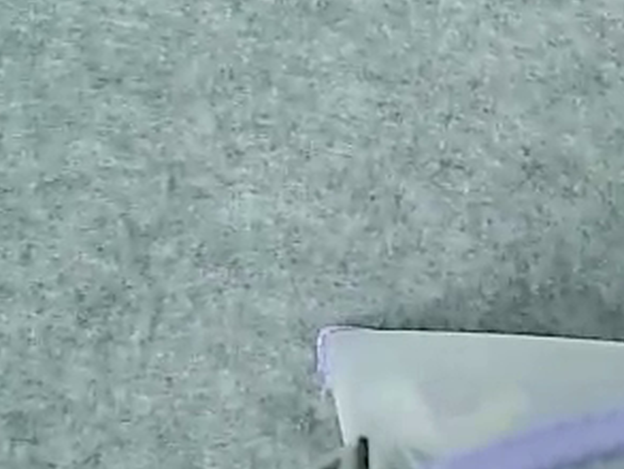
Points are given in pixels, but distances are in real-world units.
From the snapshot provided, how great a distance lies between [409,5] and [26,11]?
0.129 metres

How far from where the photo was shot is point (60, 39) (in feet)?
1.115

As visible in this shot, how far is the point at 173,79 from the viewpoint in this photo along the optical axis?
0.336 m

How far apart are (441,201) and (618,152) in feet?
0.223

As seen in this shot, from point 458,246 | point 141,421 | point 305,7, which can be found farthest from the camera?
point 305,7

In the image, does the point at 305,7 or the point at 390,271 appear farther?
the point at 305,7

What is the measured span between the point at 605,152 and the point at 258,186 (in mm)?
122

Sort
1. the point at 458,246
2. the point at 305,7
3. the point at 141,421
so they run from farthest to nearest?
1. the point at 305,7
2. the point at 458,246
3. the point at 141,421

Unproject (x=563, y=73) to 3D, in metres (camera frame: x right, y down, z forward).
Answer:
(0.091, -0.058, 0.345)

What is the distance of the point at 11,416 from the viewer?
0.956ft

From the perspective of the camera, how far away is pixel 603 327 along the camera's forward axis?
308 millimetres

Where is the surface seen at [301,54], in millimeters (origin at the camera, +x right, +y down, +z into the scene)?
(-3, -62, 342)

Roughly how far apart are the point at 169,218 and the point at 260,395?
6.5cm

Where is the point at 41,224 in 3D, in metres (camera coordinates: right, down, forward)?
(-0.083, -0.002, 0.314)

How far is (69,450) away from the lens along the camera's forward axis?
28.8 centimetres

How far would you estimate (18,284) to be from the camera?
30.7 centimetres

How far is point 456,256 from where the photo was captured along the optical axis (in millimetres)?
316

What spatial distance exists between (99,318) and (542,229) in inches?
5.73

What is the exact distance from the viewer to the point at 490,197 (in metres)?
0.325

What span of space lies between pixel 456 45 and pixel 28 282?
0.165m

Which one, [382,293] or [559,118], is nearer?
[382,293]

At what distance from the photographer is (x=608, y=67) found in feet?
1.138

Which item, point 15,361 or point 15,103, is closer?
point 15,361
